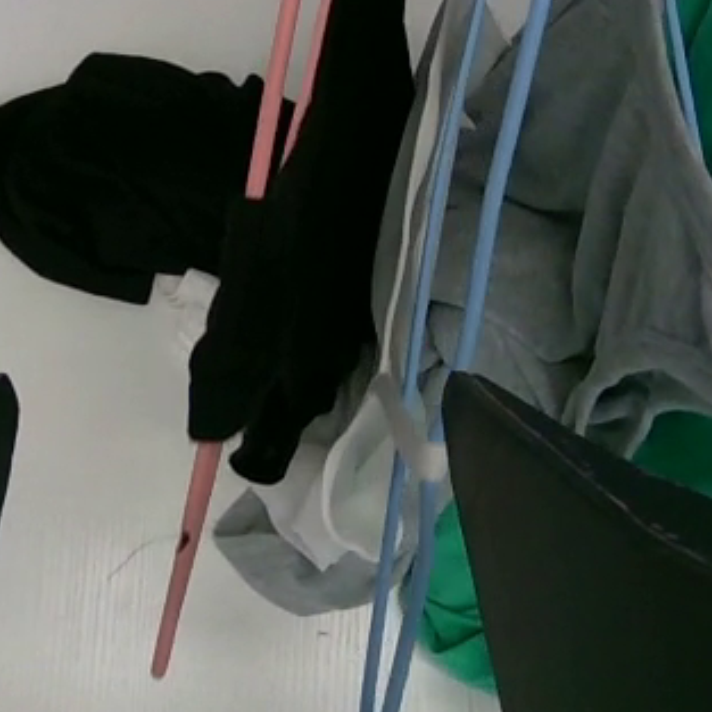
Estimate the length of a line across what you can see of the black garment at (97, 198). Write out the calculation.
Physical span ≈ 16.9 cm
Opposite edges: (81, 290), (123, 55)
Apparent span = sqrt((123 - 81)^2 + (290 - 55)^2) = 239 px
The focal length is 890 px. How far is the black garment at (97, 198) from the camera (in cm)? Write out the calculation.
Depth = focal length * physical span / apparent span = 890 * 16.9 / 239 = 62.9 cm
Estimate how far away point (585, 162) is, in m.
0.395
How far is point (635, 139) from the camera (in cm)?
31.4
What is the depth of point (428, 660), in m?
0.513
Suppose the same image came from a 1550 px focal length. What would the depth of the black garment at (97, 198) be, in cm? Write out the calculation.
Depth = focal length * physical span / apparent span = 1550 * 16.9 / 239 = 109.6 cm
